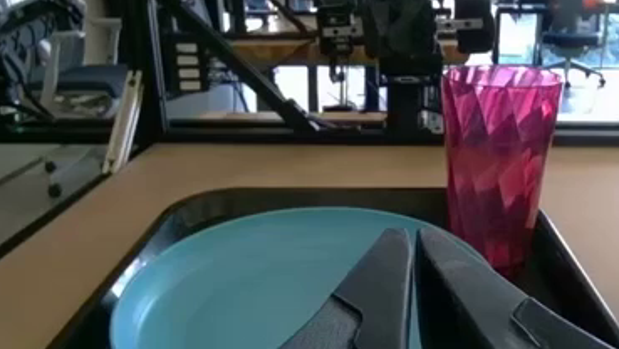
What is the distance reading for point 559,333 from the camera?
63 mm

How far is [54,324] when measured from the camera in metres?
0.43

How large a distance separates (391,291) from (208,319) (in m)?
0.33

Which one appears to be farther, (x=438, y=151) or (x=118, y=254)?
(x=438, y=151)

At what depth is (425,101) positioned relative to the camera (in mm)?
736

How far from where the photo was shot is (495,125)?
1.230 ft

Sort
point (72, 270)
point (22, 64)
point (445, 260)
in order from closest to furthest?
point (445, 260) < point (72, 270) < point (22, 64)

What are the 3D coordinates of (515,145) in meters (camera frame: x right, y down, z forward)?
(0.148, -0.021, 0.376)

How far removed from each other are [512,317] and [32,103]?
37.61 inches

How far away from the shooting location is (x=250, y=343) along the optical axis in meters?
0.36

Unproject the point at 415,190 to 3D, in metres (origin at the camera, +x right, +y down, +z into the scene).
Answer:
(0.113, 0.017, 0.571)

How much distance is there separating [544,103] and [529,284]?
143 millimetres

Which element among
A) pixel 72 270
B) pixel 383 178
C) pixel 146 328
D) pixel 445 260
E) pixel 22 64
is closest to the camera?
pixel 445 260

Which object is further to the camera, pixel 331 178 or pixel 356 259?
pixel 331 178

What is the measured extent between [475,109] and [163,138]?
56.2cm

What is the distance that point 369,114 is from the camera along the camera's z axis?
2.745 ft

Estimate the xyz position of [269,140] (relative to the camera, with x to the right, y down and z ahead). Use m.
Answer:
(-0.056, -0.051, 0.810)

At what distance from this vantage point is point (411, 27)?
0.54m

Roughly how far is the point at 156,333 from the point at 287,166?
36.3 centimetres

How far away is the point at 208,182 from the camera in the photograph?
675mm

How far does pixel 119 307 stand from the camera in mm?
374

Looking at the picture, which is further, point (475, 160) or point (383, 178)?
point (383, 178)

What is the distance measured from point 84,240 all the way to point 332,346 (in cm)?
53.2
